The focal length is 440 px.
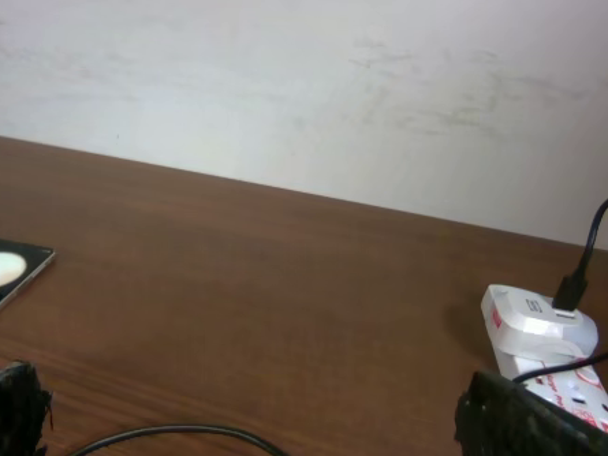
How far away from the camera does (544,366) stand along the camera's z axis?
346 mm

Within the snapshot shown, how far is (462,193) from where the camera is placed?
614mm

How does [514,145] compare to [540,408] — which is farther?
[514,145]

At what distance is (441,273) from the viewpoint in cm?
50.2

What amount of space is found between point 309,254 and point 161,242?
161mm

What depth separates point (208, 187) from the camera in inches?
23.87

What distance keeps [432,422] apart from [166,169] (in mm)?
486

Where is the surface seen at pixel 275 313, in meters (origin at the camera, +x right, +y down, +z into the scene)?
(-0.026, 0.076, 0.393)

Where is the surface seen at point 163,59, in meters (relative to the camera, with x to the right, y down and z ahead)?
(-0.191, -0.229, 0.581)

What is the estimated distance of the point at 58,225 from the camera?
18.11 inches

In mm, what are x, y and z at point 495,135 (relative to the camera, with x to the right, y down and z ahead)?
(236, -115, 577)

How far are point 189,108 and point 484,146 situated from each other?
0.392 m

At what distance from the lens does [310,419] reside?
0.300m

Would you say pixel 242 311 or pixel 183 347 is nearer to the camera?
pixel 183 347

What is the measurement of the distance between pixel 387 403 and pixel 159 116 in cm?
48.6

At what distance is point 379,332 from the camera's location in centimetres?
39.5

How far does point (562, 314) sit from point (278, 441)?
235 mm

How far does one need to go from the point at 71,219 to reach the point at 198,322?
8.87 inches

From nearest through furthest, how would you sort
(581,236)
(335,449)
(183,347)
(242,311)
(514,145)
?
(335,449) < (183,347) < (242,311) < (514,145) < (581,236)

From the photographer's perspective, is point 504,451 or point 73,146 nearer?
point 504,451

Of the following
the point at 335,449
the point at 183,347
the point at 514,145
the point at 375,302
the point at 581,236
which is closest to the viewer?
the point at 335,449

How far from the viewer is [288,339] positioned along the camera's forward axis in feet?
1.206

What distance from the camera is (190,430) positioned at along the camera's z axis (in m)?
0.275
